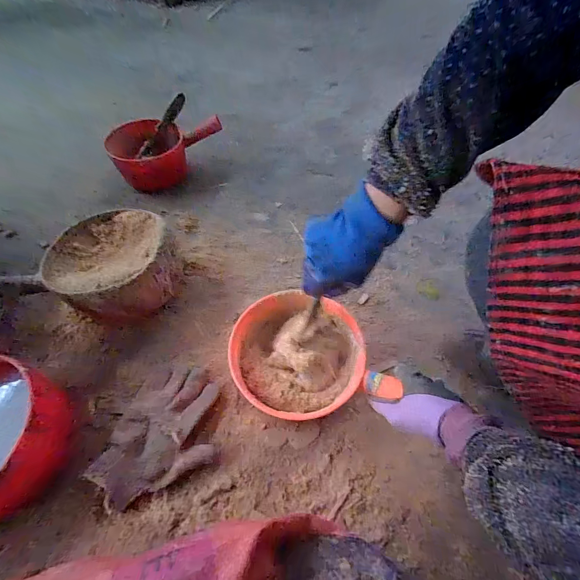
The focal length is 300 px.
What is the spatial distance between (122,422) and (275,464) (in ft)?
0.77

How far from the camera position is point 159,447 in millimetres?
432

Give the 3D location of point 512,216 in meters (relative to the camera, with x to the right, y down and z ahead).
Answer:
(0.146, -0.048, 0.198)

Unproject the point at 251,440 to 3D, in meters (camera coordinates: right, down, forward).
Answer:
(-0.059, 0.230, 0.460)

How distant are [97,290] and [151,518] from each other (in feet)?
1.10

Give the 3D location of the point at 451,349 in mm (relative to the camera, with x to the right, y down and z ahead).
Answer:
(283, 104, 529)

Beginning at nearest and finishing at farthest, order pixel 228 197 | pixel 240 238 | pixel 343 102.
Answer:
pixel 240 238 → pixel 228 197 → pixel 343 102

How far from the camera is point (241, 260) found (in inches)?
25.82

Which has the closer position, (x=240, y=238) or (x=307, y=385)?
(x=307, y=385)

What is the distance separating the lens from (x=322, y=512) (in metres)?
0.40

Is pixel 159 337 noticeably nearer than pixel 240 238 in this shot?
Yes

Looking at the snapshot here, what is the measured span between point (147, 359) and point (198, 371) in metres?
0.10

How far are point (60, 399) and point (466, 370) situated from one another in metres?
0.63

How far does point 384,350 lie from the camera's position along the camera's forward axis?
1.787 feet

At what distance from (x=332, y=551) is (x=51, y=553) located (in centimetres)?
39.2

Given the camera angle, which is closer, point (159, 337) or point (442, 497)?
point (442, 497)

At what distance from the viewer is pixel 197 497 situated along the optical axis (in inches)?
16.25

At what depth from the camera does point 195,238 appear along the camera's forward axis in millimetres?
684

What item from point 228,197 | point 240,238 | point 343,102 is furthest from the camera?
point 343,102

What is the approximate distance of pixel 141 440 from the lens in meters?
0.43

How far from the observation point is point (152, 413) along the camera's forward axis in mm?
461

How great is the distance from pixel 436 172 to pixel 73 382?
0.61 metres

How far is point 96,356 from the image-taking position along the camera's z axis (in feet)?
1.74
